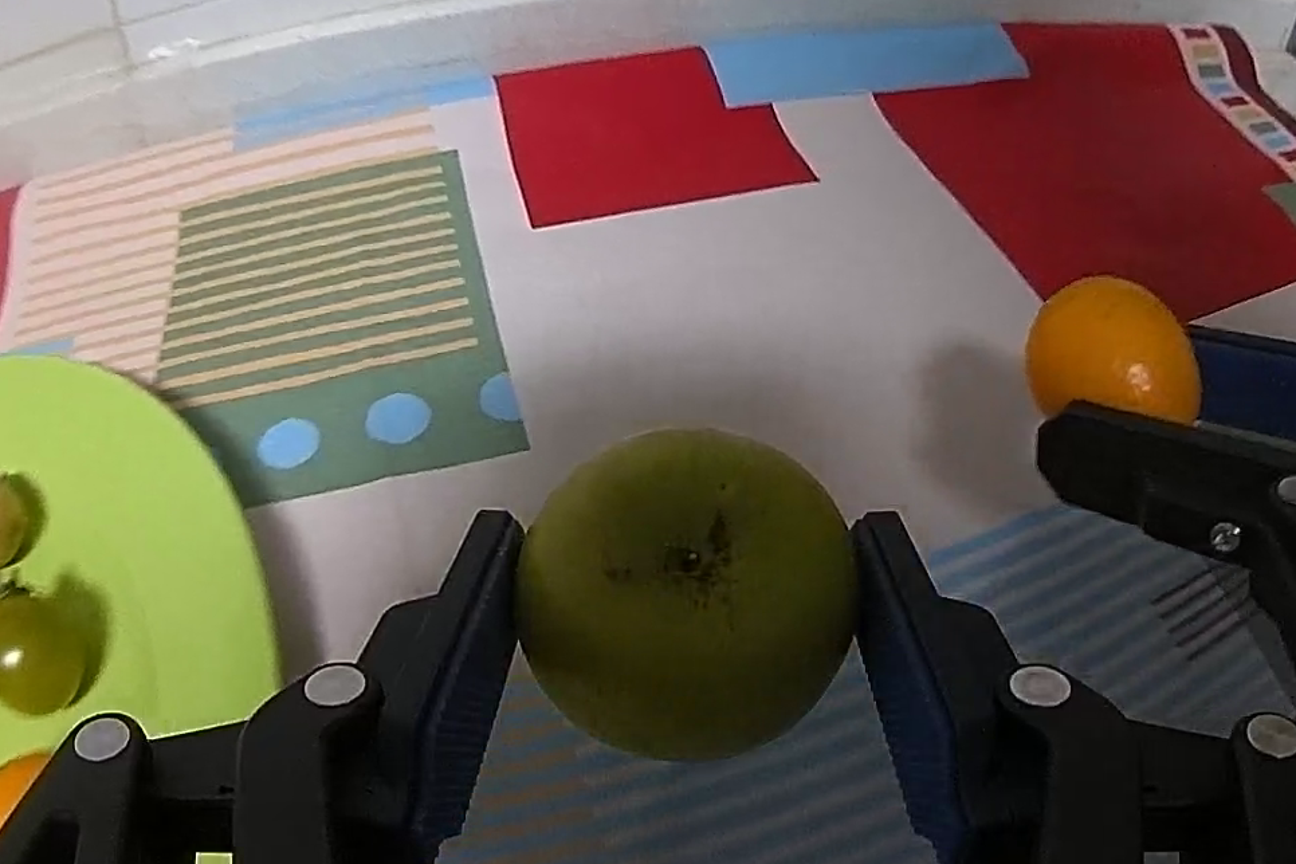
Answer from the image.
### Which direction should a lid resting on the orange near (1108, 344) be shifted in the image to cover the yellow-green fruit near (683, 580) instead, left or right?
left

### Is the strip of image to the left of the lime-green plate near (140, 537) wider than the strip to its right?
no

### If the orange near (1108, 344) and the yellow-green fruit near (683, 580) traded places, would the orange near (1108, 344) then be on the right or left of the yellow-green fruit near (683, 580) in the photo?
left

